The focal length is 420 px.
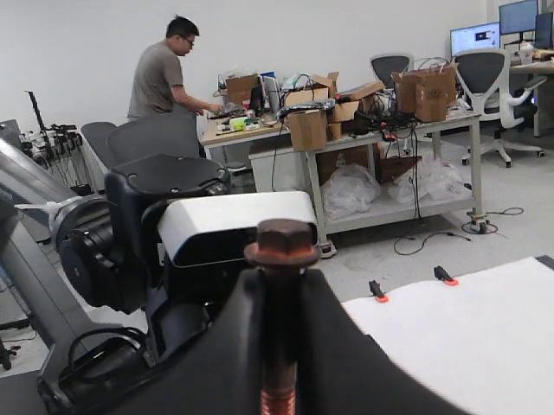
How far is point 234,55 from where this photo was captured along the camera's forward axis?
462.4cm

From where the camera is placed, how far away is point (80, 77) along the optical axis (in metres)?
4.51

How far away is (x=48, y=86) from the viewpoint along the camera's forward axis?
178.02 inches

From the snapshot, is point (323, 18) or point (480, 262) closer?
point (480, 262)

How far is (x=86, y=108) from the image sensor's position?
4.60 meters

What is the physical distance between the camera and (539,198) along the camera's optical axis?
3092 millimetres

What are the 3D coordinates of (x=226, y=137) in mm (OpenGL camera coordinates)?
(-424, 397, -3216)

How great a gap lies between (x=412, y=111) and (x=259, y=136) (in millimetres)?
1111

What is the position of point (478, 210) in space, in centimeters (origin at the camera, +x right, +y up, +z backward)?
(130.0, -13.8, -280.2)

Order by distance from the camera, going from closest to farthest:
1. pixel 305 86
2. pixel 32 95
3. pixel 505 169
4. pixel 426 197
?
1. pixel 426 197
2. pixel 305 86
3. pixel 505 169
4. pixel 32 95

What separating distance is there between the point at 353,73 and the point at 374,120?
221.6 cm

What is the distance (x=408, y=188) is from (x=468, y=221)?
0.48 m

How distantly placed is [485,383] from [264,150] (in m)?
2.78

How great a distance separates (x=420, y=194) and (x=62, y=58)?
3.87 meters

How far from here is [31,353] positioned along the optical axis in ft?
7.19

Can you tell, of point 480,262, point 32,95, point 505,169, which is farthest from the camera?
point 32,95

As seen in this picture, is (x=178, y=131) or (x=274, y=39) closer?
(x=178, y=131)

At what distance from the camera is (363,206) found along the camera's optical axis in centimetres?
289.7

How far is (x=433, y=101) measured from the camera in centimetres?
265.2

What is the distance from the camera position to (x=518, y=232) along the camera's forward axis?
8.716ft

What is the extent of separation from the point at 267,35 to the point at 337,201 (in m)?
2.49

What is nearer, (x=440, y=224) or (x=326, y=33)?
(x=440, y=224)

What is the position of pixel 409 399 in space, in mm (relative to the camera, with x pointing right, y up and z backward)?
(19, -31, -63)
